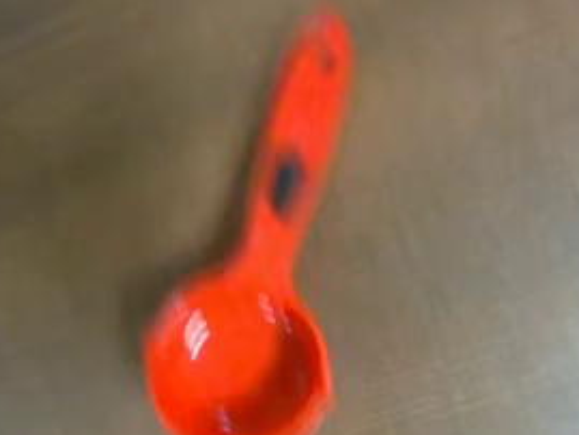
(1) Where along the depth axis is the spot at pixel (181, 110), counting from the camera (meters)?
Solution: 0.256 meters
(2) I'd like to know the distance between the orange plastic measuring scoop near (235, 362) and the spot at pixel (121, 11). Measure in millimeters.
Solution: 136 millimeters
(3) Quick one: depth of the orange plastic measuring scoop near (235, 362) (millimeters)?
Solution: 249 millimeters
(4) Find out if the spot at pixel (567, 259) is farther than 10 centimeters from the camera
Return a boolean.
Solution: True
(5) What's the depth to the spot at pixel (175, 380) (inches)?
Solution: 9.9 inches
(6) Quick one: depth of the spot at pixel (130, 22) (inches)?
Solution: 10.2 inches
